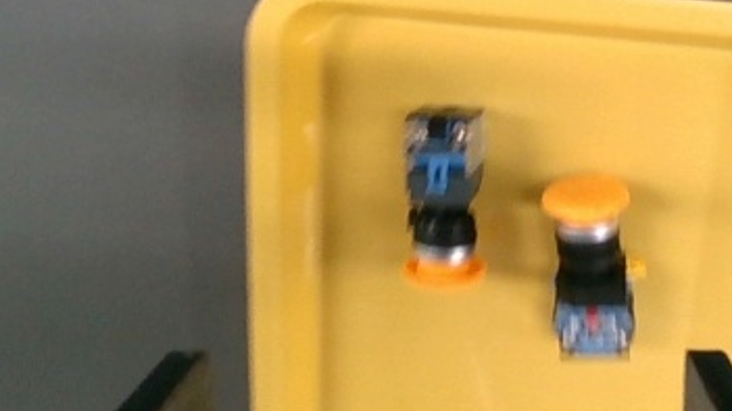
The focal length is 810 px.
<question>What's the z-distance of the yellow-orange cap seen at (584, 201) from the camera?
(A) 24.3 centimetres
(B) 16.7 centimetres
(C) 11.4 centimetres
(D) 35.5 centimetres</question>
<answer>(D)</answer>
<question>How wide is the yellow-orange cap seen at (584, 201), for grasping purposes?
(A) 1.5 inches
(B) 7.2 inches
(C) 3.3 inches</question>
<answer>(A)</answer>
